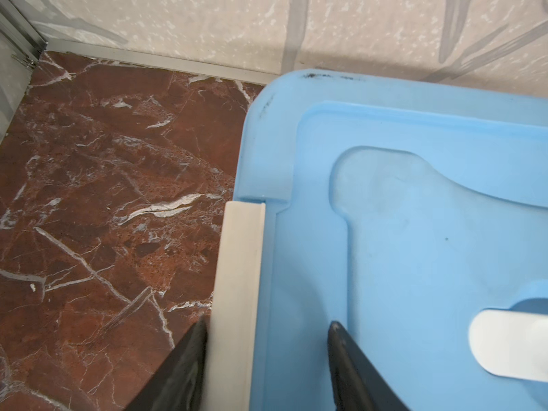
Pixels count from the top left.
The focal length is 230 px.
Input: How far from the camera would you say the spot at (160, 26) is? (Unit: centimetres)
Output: Somewhere near 31.3 centimetres.
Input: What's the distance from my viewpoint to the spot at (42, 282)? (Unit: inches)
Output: Estimated at 9.7 inches.
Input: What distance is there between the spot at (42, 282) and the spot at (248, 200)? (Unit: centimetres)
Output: Roughly 29.2 centimetres in a straight line.
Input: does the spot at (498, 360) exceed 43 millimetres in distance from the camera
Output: yep
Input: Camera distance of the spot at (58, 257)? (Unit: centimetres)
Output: Estimated at 25.3 centimetres.
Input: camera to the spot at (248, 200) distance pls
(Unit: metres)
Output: That's 0.106 metres.
